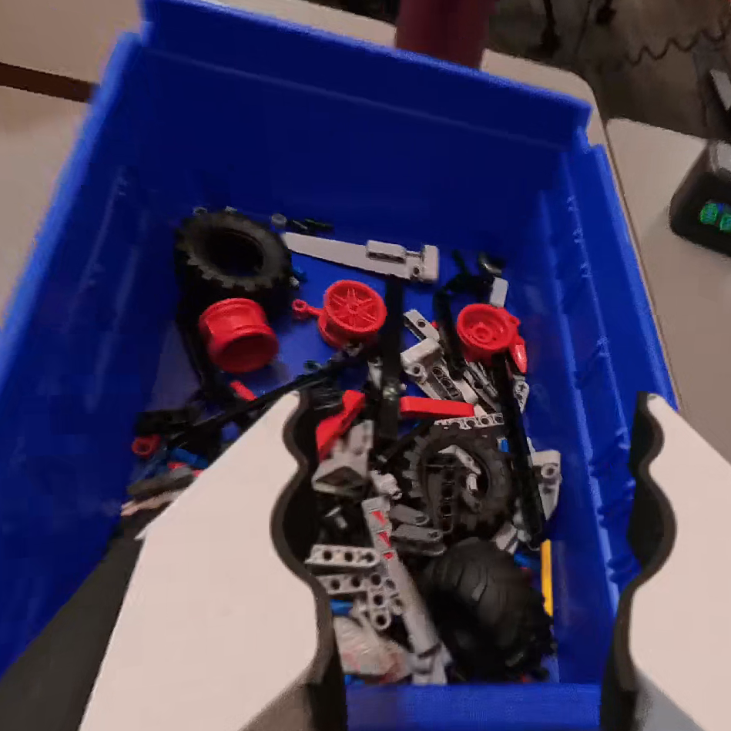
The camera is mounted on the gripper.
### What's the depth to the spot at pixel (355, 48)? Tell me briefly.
About 31.5 cm from the camera.

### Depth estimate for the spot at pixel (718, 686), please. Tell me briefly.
Estimated at 5.9 cm.

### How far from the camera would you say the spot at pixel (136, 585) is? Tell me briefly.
Close to 8.5 cm.

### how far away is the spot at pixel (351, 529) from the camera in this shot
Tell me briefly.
Looks like 25.2 cm.

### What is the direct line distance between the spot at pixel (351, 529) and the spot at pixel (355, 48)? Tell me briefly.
About 22.1 cm apart.

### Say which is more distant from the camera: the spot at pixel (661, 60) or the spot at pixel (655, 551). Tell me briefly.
Probably the spot at pixel (661, 60).

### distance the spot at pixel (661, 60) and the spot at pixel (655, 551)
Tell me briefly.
approx 265.8 cm

